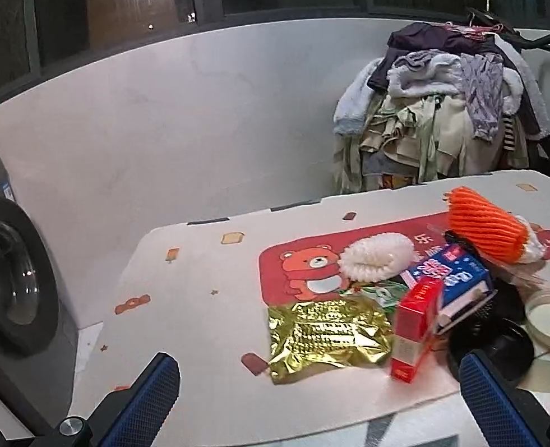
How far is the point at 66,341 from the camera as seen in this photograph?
1.100 m

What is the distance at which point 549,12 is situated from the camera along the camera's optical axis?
1.057 m

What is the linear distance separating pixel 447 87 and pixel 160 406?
1125 millimetres

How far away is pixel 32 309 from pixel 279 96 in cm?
114.7

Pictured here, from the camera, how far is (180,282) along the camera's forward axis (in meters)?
0.523

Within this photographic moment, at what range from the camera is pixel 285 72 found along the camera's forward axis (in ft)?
4.058

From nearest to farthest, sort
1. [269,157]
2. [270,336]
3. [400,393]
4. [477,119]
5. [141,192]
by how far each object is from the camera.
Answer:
1. [400,393]
2. [270,336]
3. [477,119]
4. [141,192]
5. [269,157]

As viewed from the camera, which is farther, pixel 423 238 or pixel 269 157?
pixel 269 157

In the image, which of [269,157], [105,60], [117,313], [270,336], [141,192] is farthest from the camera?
[269,157]

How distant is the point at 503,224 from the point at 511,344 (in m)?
0.145

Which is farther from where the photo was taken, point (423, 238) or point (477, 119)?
point (477, 119)

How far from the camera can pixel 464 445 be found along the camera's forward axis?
0.708 ft

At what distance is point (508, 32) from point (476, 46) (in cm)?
36.3

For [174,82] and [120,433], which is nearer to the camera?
[120,433]

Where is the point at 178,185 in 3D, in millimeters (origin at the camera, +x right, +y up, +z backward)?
(-363, 145, -1255)

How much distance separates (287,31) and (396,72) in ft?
1.513

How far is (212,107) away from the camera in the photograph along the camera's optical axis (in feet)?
3.940

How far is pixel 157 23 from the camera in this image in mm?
1161

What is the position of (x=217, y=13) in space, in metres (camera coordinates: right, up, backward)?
(-0.254, 0.847, -1.200)

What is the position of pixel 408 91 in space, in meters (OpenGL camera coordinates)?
(0.408, 0.428, -0.981)

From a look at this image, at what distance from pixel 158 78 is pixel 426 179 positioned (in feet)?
3.112

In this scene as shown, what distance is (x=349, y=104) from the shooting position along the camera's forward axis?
1.221 m

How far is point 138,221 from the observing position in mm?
1243
